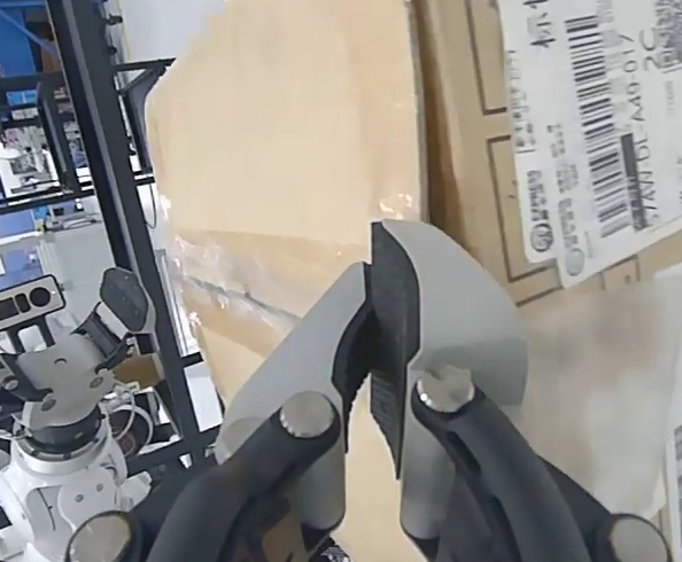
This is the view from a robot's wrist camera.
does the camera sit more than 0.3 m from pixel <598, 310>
no
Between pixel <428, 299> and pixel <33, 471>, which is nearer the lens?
pixel <428, 299>
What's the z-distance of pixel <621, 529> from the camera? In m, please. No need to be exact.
0.07 m
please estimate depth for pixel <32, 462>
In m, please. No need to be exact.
0.49 m
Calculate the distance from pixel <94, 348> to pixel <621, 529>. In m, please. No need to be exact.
0.47 m
